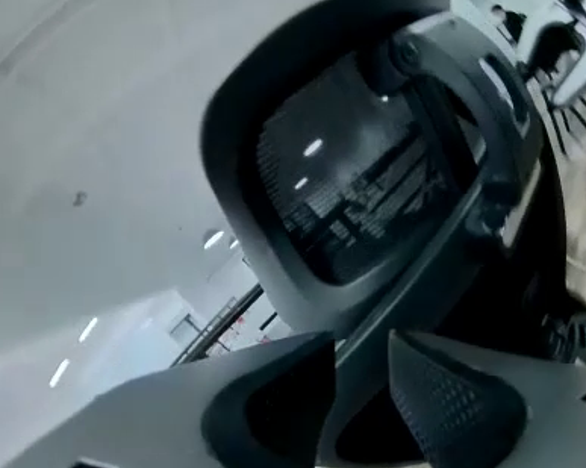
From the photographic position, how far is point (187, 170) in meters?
3.826

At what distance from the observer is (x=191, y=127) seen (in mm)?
3199

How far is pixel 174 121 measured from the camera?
9.582ft

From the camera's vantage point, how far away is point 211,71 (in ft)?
8.604

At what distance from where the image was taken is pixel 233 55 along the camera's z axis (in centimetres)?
258.8

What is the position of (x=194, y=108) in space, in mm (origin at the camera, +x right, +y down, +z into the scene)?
(-1443, -1679, 2955)

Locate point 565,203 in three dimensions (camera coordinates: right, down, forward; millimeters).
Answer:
(1696, -169, 772)

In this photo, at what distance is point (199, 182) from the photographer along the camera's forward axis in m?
4.274

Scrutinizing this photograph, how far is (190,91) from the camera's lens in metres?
2.689

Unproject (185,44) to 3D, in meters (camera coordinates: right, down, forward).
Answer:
(-1.354, -2.041, 2.117)

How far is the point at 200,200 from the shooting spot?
15.438 feet

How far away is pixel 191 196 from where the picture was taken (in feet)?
14.486
